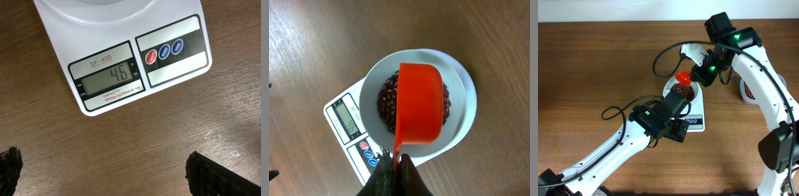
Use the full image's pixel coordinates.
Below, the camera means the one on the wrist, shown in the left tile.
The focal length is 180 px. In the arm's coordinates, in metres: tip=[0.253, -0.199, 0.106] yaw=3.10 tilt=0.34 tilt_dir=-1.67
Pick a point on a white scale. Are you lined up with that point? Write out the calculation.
White scale: at (140, 59)
Spot straight below the gripper: (104, 115)
Gap right in the picture ≈ 0.036 m
Gap up in the picture ≈ 0.063 m
Picture right, in the arm's axes = (cos(yaw), sin(yaw)) = (cos(3.10), sin(3.10)) = (-0.999, 0.042)
Picture up, in the arm's axes = (-sin(yaw), cos(yaw)) = (-0.042, -0.999)
Move = gap right * picture right + gap up * picture up = 0.036 * (-0.999, 0.042) + 0.063 * (-0.042, -0.999) = (-0.039, -0.061) m
Target = tip + move = (0.253, -0.199) + (-0.039, -0.061) = (0.214, -0.260) m
Distance to move = sqrt((-0.039)^2 + (-0.061)^2) = 0.072 m
Lined up (within 0.02 m)? 0.072 >= 0.02, so no
